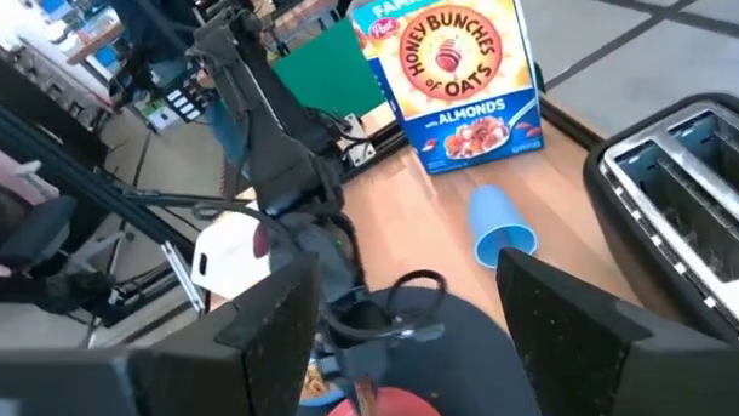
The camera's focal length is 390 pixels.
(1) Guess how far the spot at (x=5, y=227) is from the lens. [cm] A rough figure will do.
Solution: 261 cm.
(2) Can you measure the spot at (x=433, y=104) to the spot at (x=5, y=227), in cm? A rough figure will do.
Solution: 325 cm.
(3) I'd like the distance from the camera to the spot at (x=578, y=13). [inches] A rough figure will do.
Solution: 85 in.
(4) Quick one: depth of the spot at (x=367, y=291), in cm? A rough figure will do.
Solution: 38 cm.
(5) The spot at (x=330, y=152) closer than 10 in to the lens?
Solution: No.
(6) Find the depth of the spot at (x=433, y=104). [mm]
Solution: 614 mm.
